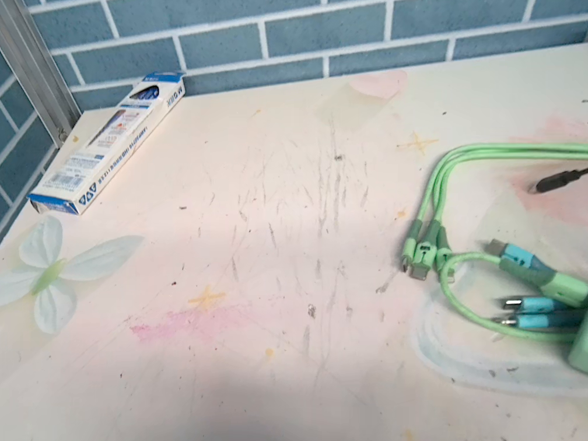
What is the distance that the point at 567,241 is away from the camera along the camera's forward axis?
244 millimetres

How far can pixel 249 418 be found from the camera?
18.7 centimetres

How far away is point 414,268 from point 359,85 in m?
0.212

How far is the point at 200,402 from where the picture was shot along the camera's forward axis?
195 millimetres

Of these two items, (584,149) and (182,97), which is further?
(182,97)

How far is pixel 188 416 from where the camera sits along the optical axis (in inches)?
7.48

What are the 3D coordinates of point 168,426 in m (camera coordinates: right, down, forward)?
(-0.065, 0.098, 0.188)

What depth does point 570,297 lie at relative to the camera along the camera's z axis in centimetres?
20.0

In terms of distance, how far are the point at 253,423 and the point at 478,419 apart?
103mm

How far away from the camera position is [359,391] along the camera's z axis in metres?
0.193

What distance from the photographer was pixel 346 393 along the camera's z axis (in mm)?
193

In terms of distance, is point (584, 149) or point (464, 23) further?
point (464, 23)

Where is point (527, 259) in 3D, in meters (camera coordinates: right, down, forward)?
(0.125, 0.021, 0.228)

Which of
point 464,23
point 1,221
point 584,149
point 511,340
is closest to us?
point 511,340

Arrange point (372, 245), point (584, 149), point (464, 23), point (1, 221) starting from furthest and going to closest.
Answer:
1. point (464, 23)
2. point (1, 221)
3. point (584, 149)
4. point (372, 245)

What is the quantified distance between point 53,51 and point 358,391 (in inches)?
18.02

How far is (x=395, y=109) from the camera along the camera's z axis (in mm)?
357

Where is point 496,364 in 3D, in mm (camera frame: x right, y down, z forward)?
(97, 66, 198)

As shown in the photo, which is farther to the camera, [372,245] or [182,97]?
[182,97]

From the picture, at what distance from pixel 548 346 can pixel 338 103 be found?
24.7cm

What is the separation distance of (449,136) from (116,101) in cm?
37.0

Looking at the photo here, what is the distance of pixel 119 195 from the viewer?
1.047ft

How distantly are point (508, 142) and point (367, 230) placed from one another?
0.132 metres
